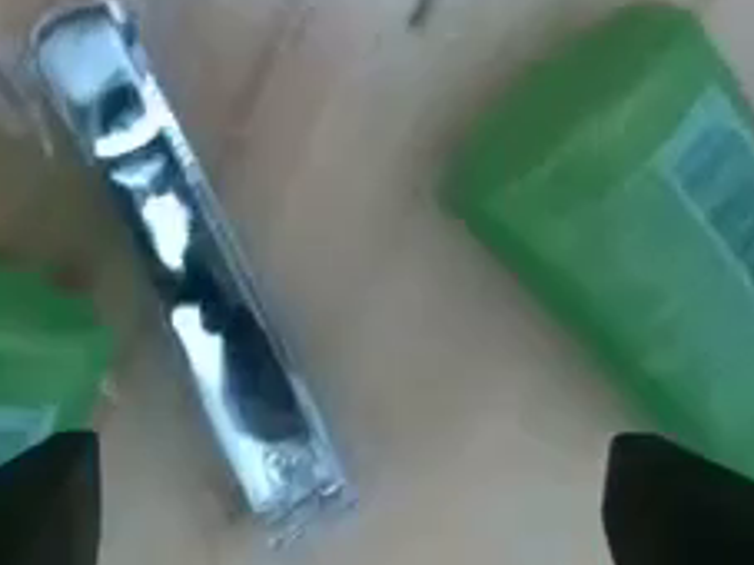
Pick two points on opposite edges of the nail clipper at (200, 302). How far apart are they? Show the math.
Physical size: about 7.4 cm
Edge pixels: (64, 7), (300, 520)
Size in the image = sqrt((300 - 64)^2 + (520 - 7)^2) = 565 px
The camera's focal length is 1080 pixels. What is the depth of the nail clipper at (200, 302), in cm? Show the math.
Depth = focal length * physical size / size in the image = 1080 * 7.4 / 565 = 14.1 cm
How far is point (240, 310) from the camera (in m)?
0.14
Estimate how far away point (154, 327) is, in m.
0.15
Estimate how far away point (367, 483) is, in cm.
16.5
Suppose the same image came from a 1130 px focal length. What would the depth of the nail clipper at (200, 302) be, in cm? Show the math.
Depth = focal length * physical size / size in the image = 1130 * 7.4 / 565 = 14.8 cm
